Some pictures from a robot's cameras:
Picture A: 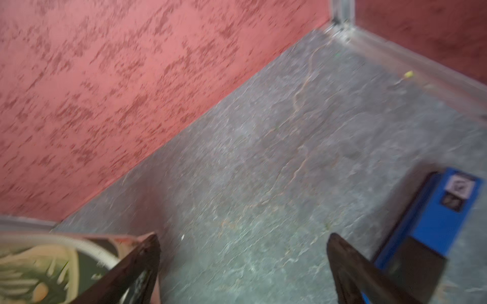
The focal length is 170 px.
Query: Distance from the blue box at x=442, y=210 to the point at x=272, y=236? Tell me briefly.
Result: Roughly 7.1 inches.
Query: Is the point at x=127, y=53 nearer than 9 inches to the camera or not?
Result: No.
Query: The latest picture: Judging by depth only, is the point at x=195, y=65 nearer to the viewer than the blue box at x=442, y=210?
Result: No.
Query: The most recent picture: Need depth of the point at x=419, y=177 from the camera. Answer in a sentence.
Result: The camera is 7.9 inches from the point at x=419, y=177.
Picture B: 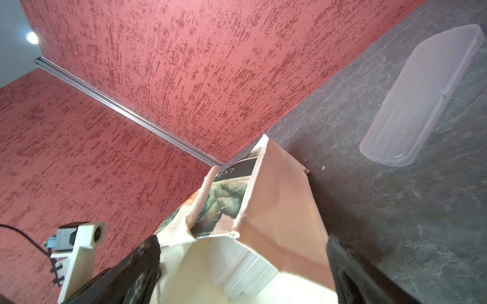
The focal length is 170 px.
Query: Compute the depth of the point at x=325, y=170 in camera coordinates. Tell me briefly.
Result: Maybe 14.1 inches.
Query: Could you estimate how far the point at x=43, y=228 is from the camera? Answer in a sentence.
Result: It's 23.0 inches away.
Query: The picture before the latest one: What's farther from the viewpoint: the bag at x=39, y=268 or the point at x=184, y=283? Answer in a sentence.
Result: That would be the point at x=184, y=283.
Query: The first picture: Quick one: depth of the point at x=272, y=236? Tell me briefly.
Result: Estimated at 9.9 inches.
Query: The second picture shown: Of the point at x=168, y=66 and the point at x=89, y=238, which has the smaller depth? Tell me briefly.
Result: The point at x=89, y=238.
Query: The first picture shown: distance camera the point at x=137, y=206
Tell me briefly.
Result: About 17.8 inches.
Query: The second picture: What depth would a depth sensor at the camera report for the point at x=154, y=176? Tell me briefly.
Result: About 33.3 inches.
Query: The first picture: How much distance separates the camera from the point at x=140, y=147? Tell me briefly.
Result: 21.2 inches, roughly.
